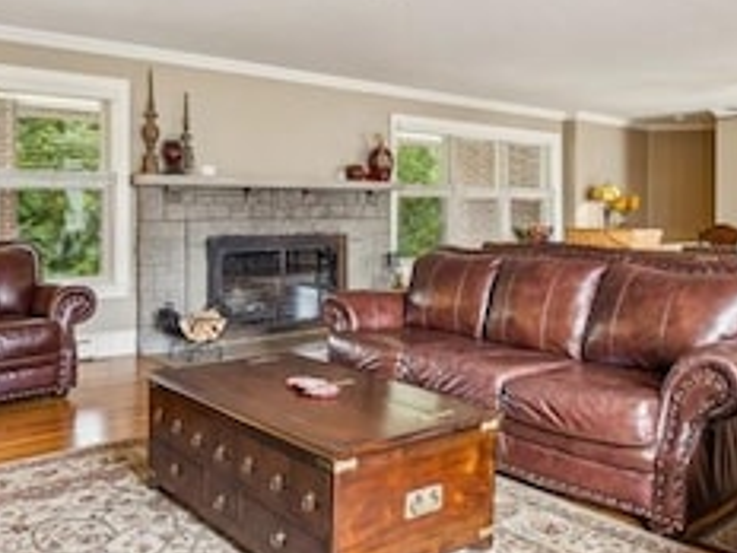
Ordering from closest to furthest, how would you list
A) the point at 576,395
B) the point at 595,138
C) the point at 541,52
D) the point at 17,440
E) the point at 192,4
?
the point at 576,395 < the point at 17,440 < the point at 192,4 < the point at 541,52 < the point at 595,138

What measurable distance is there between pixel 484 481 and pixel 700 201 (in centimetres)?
888

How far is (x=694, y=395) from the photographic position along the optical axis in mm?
2774

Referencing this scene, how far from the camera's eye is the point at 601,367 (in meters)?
3.40

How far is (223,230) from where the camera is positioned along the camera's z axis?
6296mm

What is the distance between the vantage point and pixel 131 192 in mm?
5802

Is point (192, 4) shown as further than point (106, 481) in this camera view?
Yes

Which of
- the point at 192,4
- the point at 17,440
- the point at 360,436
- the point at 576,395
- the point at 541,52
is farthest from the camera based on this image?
the point at 541,52

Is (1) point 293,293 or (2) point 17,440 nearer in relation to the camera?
(2) point 17,440

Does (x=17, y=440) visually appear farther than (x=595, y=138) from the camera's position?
No

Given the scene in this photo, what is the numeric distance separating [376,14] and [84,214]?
2.67m

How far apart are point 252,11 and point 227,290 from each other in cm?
248

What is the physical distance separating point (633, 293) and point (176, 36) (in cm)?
362

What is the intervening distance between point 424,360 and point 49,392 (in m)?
2.21

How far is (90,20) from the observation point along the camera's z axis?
4.87 m

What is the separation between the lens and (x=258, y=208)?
650 cm

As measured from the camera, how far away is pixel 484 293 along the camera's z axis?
4.03 m

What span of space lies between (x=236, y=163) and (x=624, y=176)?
19.1ft

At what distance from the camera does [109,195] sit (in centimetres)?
574

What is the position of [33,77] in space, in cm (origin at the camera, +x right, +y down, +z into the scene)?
(-238, -142, 527)

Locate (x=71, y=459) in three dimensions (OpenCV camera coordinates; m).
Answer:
(-1.28, 0.76, 3.38)

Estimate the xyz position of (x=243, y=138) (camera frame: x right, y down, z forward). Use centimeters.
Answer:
(-108, -120, 646)

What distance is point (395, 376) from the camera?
143 inches
